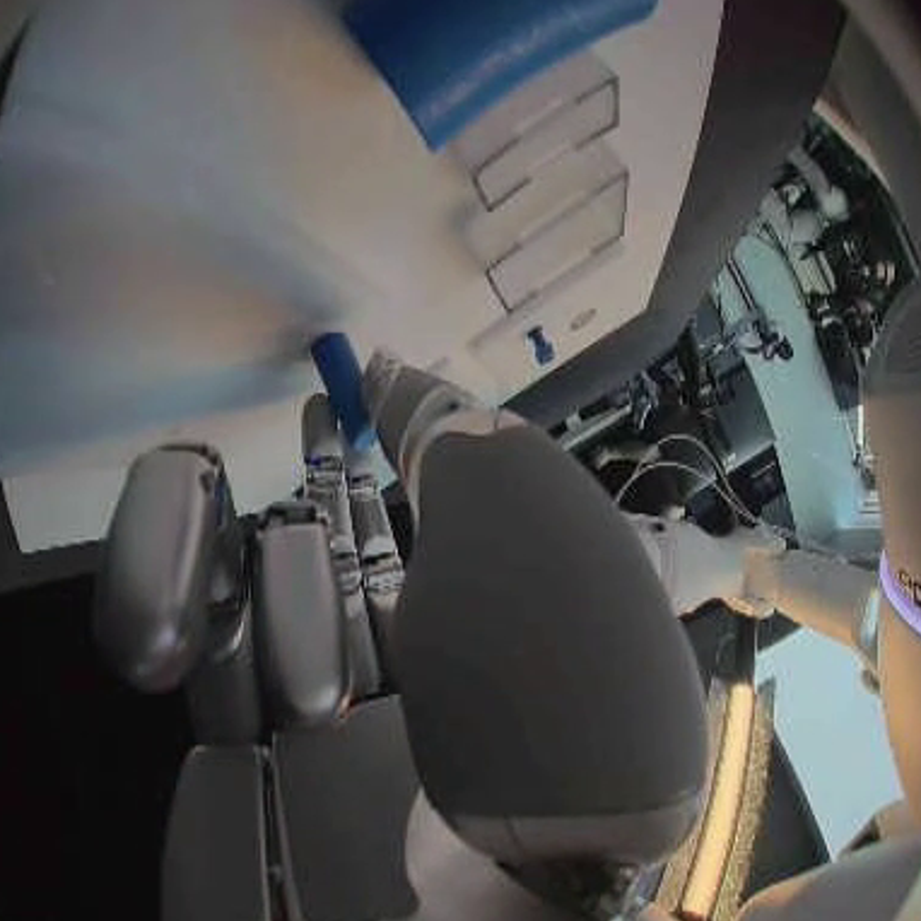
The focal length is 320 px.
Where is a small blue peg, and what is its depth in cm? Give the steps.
Pixel: (343, 384)
Edge pixels: (326, 333), (364, 449)
Size in pixels = sqrt((364 - 326)**2 + (449 - 333)**2) = 122 px
True size ~ 4.5 cm
Distance from the camera = focal length * true size / size in pixels = 320 * 4.5 / 122 = 11.8 cm
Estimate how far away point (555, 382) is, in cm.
38.0
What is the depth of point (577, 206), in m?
0.102
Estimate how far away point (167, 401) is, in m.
0.109
